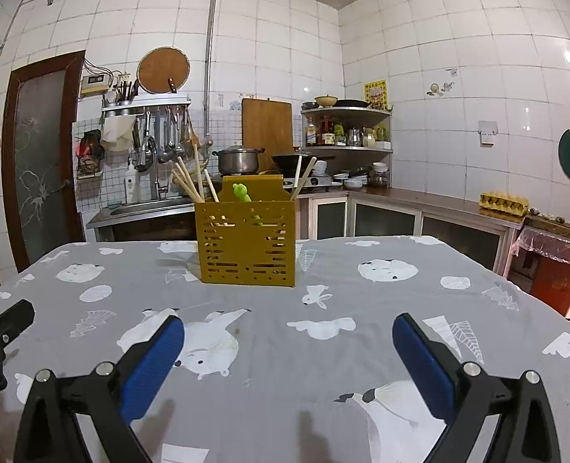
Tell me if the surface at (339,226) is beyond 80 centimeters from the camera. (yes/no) yes
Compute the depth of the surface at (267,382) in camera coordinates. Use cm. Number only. 19.6
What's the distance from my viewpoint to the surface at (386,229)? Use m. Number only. 1.448
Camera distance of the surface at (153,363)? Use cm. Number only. 7.3
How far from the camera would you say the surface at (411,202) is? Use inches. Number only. 49.2
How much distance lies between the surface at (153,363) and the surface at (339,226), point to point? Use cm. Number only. 164.8
